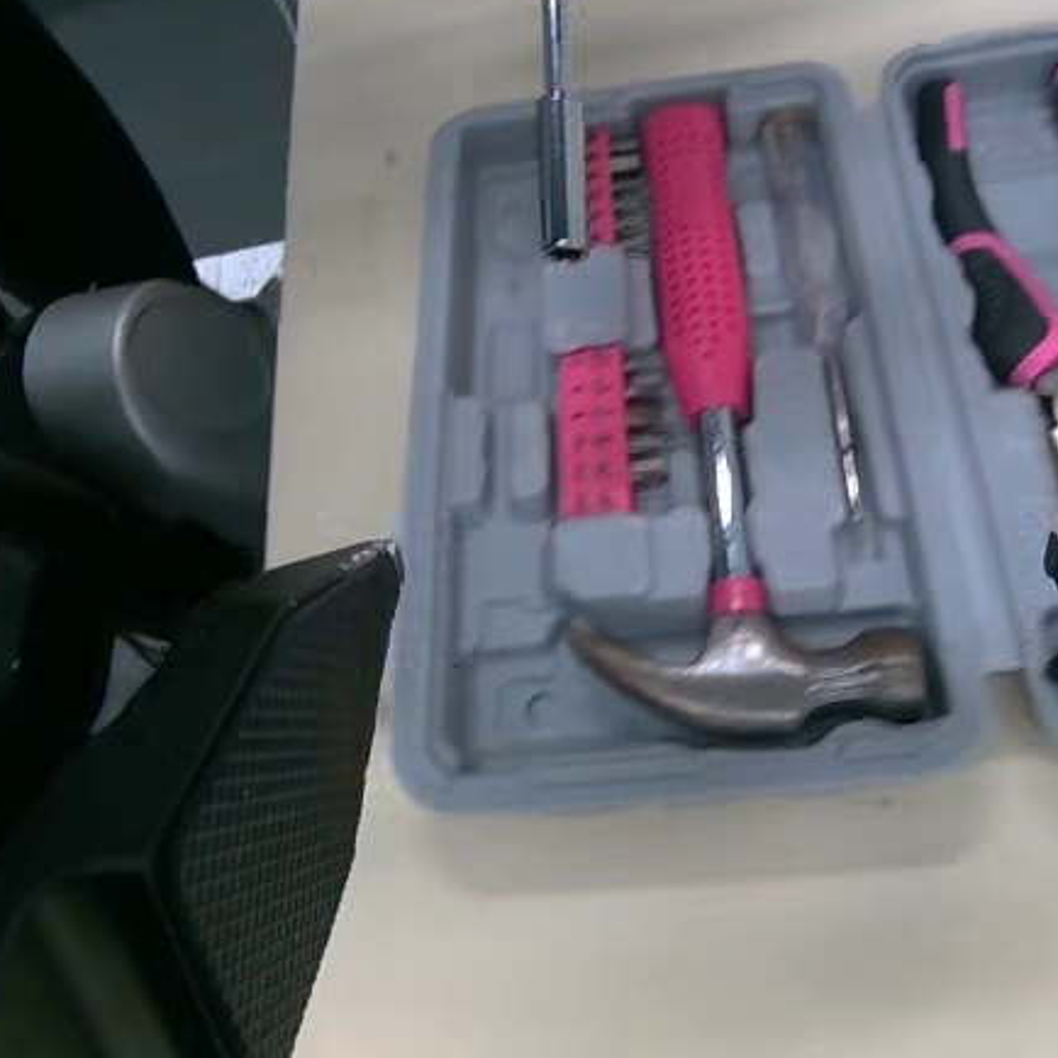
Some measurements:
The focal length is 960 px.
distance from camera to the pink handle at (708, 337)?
23.3 cm
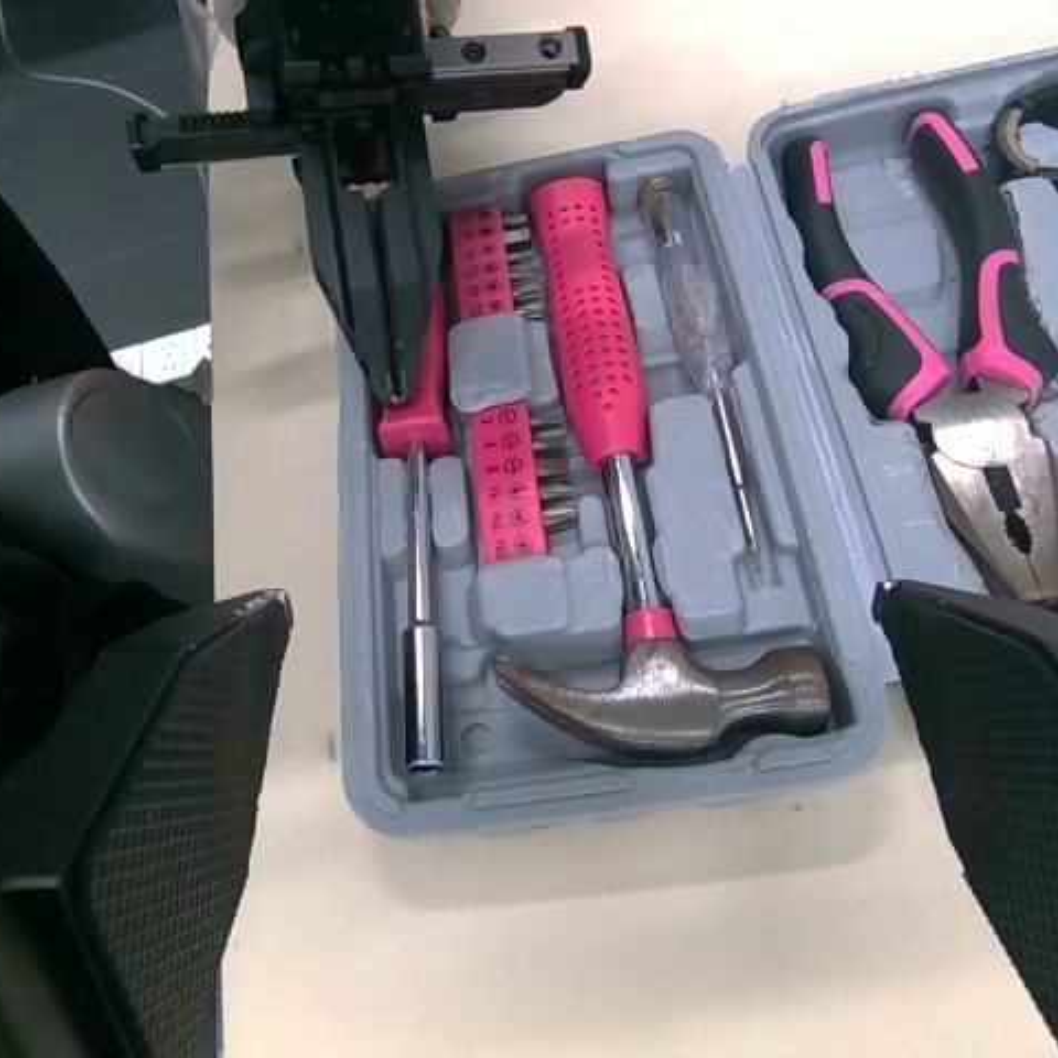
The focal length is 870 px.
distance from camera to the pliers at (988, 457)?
20.3 cm
